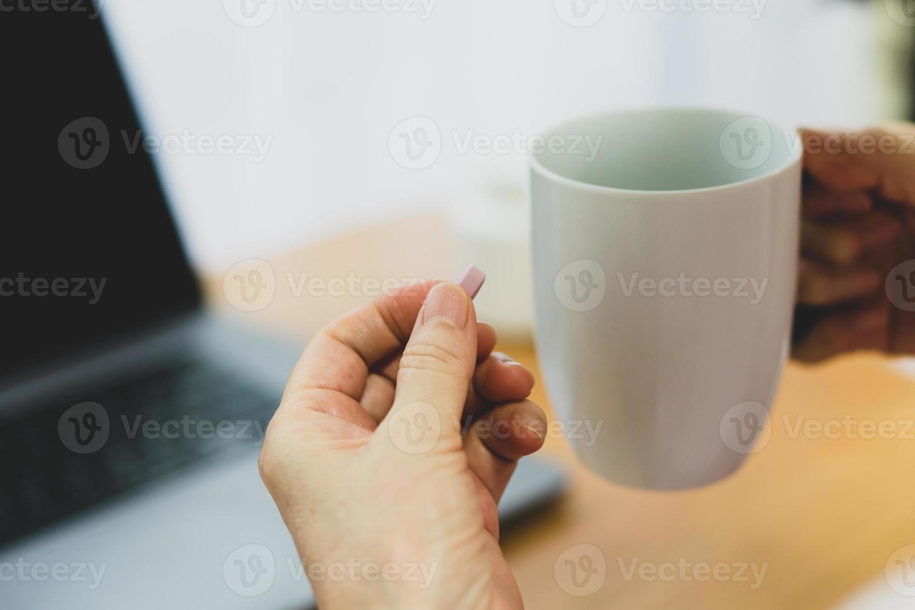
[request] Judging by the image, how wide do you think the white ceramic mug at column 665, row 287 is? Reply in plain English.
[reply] Somewhere near 7.8cm.
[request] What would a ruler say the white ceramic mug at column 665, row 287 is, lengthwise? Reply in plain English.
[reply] Somewhere around 11.5cm.
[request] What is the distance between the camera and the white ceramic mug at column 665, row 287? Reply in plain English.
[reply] I'd say 38.0cm.
